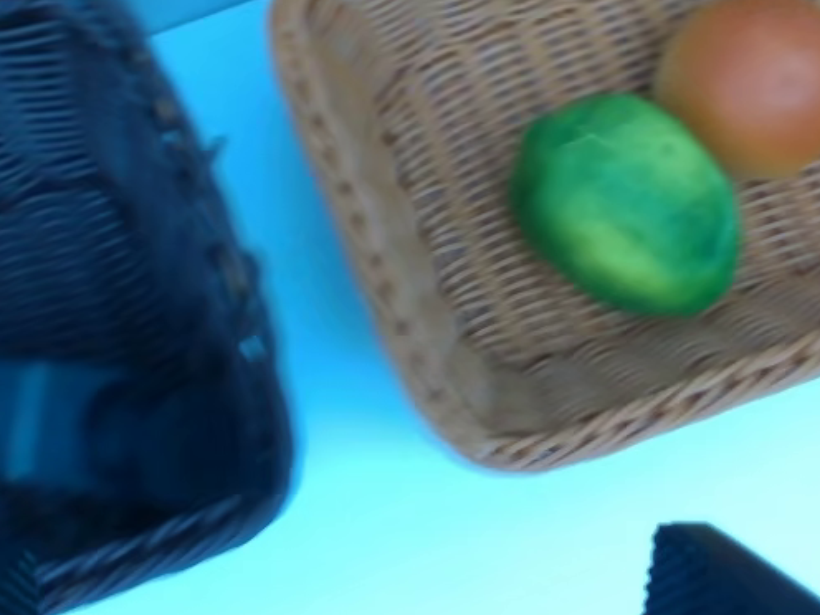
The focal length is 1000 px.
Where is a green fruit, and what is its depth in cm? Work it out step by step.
Pixel: (624, 200)
Edge pixels: (540, 119), (718, 297)
Apparent size = √((718 − 540)² + (297 − 119)²) = 252 px
True size ≈ 8.3 cm
Distance = focal length × true size ÷ apparent size = 1000 × 8.3 ÷ 252 = 32.9 cm
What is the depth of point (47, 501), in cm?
37.4
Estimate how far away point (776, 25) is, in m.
0.337
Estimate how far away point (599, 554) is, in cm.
36.8
